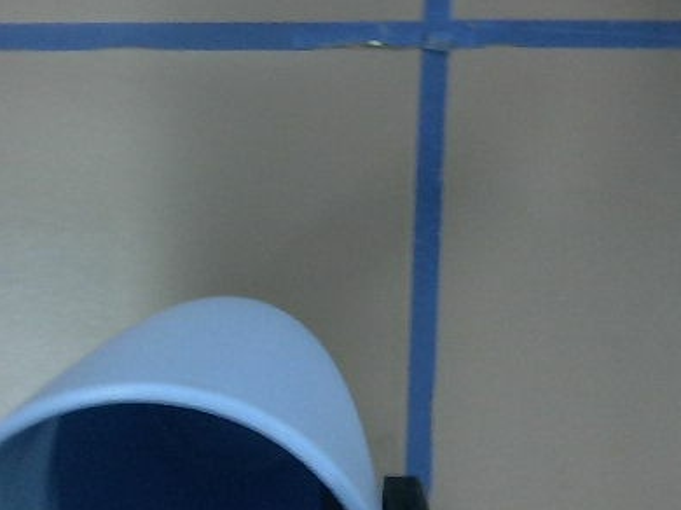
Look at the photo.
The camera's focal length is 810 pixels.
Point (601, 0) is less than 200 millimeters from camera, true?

No

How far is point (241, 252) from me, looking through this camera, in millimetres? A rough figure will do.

Roughly 273 millimeters

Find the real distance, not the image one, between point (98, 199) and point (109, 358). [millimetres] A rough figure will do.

Roughly 114 millimeters

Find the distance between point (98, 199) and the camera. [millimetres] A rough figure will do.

Roughly 269 millimeters

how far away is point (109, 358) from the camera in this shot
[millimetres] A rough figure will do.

Roughly 168 millimeters

